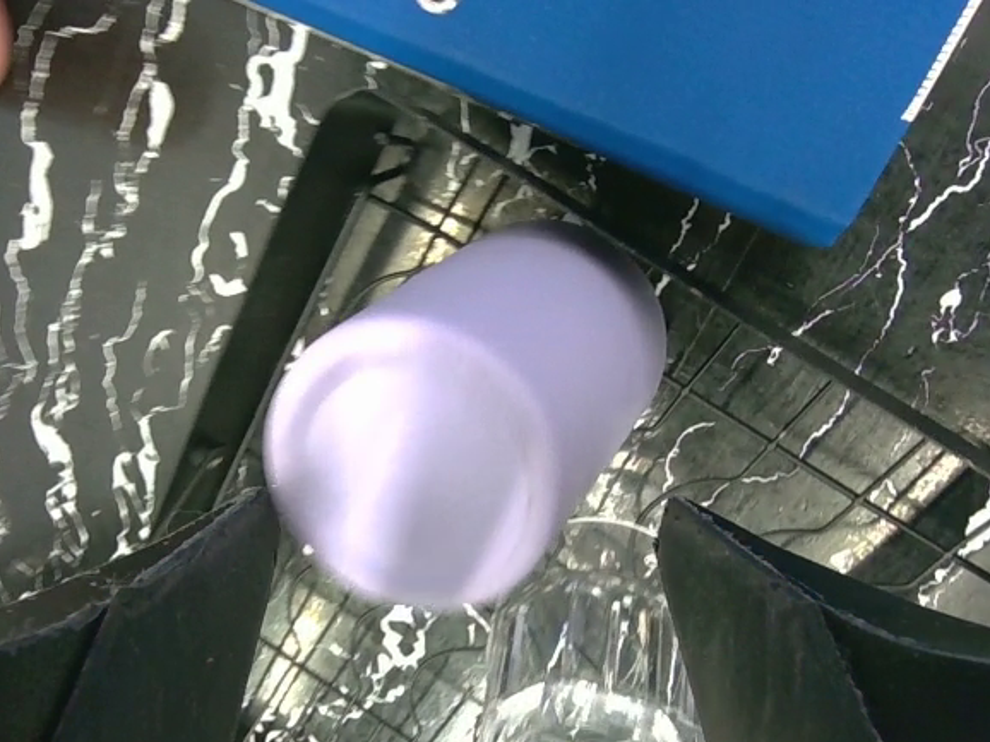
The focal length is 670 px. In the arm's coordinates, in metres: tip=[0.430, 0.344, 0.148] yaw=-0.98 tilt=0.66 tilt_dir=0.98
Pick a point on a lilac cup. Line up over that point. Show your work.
Lilac cup: pixel (454, 437)
Going straight down, the gripper lands at: (461, 505)
Gap right in the picture ≈ 0.006 m
Gap up in the picture ≈ 0.024 m
Picture right, in the arm's axes = (cos(yaw), sin(yaw)) = (cos(-0.98), sin(-0.98)) = (0.557, -0.830)
Picture up, in the arm's axes = (-sin(yaw), cos(yaw)) = (0.830, 0.557)
Move = gap right · picture right + gap up · picture up = 0.006 · (0.557, -0.830) + 0.024 · (0.830, 0.557) = (0.023, 0.008) m
Goal = tip + move = (0.430, 0.344) + (0.023, 0.008) = (0.453, 0.352) m
Distance to move = √(0.023² + 0.008²) = 0.024 m
Lined up already (within 0.02 m)? 0.024 ≥ 0.02, so no
